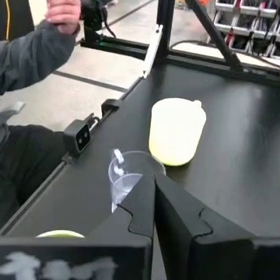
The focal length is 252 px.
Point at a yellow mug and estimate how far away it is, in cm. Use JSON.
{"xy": [177, 130], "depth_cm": 37.9}
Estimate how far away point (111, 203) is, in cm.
38.2
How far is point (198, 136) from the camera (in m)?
0.408
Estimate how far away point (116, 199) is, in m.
0.338
